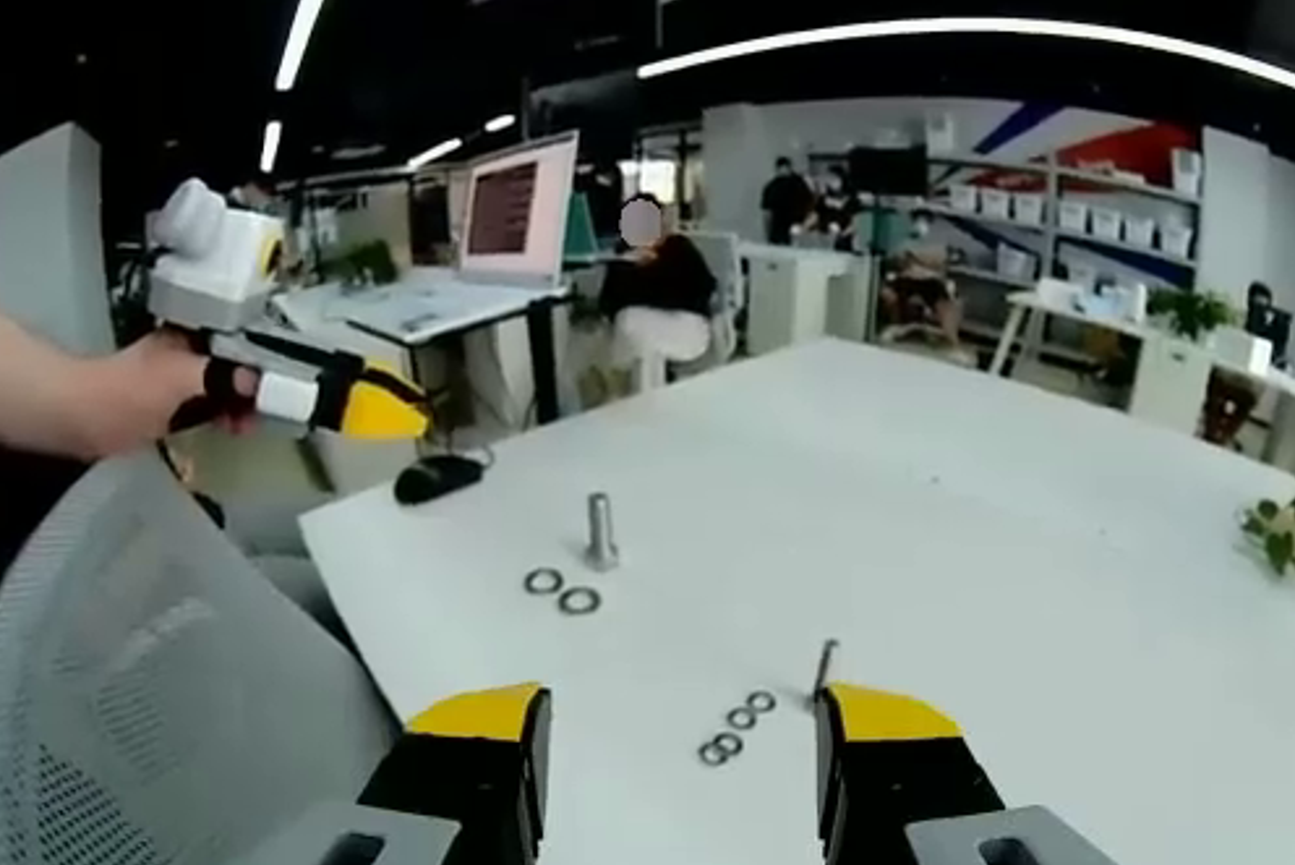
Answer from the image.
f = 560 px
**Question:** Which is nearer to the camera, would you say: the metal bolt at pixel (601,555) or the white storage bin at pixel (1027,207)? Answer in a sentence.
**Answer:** Looking at the metal bolt at pixel (601,555) and the white storage bin at pixel (1027,207), the camera sits closer to the metal bolt.

